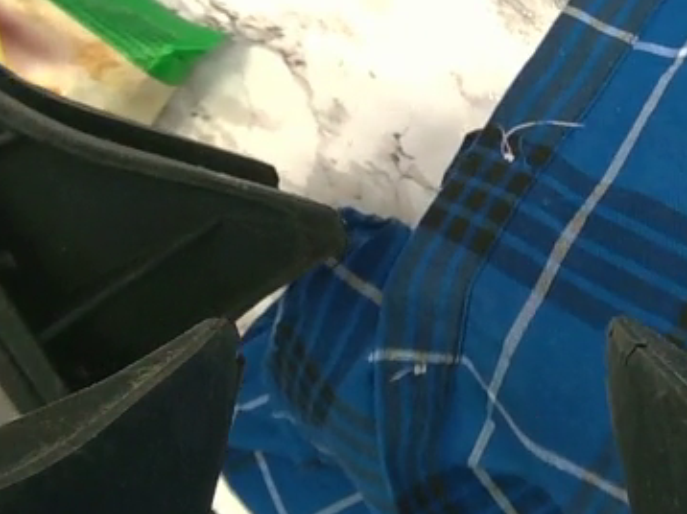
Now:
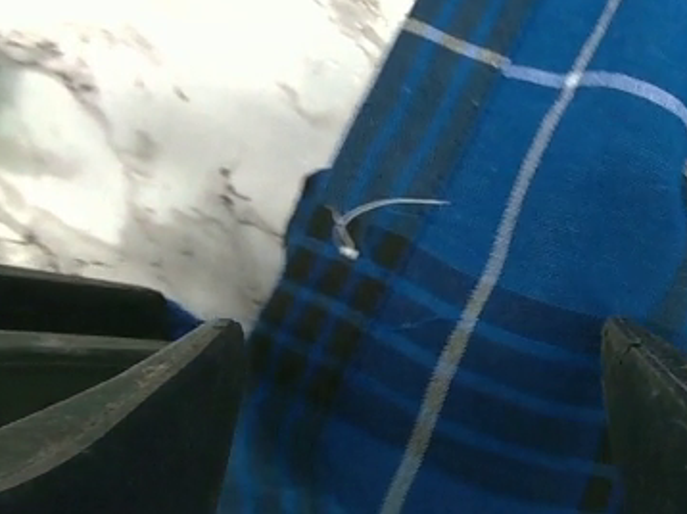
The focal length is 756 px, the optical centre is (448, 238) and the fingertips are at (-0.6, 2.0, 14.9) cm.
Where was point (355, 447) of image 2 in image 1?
[496, 283]
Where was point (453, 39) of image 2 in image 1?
[598, 21]
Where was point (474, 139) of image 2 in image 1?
[607, 88]
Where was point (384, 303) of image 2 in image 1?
[530, 189]
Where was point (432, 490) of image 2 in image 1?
[550, 318]
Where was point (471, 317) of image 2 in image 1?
[592, 203]
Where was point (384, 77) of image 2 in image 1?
[546, 43]
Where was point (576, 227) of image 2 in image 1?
[677, 150]
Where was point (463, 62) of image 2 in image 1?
[603, 37]
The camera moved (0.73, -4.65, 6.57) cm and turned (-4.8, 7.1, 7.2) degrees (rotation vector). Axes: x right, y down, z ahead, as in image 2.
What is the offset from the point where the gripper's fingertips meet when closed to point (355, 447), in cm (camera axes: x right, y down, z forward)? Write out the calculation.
Same point in image 1: (496, 283)
Lens distortion: small
Without the rotation = (496, 283) rotated by (4.8, -7.1, -7.2) degrees = (404, 219)
Disparity in y = 219 - 447 = -228 px
Pixels from centre = 219 - 238 = -19 px
Depth = (focal length · move down - pixels from centre · move ahead) / disparity = (756 · (-4.65) - (-19) · 6.57) / (-228) = (-3515.4 - (-124.83)) / (-228) = -3390.57 / (-228) = 14.9 cm
Right of the camera = (x - centre x) · depth / focal length = (355 - 448) · 14.9 / 756 = -1.8 cm
Down from the camera = (y - centre y) · depth / focal length = (447 - 238) · 14.9 / 756 = 4.1 cm
From the fingertips = (right, down, depth) - fingertips = (-1.8, 4.1, 14.9) - (-0.6, 2.0, 14.9) = (-1.2, 2.1, 0.0) cm
Would the fingertips close on that exact spot? maybe
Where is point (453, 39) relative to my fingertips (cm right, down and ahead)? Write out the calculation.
Same point in image 1: (598, 21)
Lens distortion: small
Without the rotation = (598, 21) rotated by (4.8, -7.1, -7.2) degrees = (473, -57)
Disparity in y = -57 - 39 = -96 px
Pixels from centre = -57 - 238 = -295 px
Depth = (focal length · move down - pixels from centre · move ahead) / disparity = (756 · (-4.65) - (-295) · 6.57) / (-96) = (-3515.4 - (-1938.15)) / (-96) = -1577.25 / (-96) = 16.4 cm
Right of the camera = (x - centre x) · depth / focal length = (453 - 448) · 16.4 / 756 = 0.1 cm
Down from the camera = (y - centre y) · depth / focal length = (39 - 238) · 16.4 / 756 = -4.3 cm
From the fingertips = (right, down, depth) - fingertips = (0.1, -4.3, 16.4) - (-0.6, 2.0, 14.9) = (0.7, -6.3, 1.5) cm
Would the fingertips close on that exact spot? no
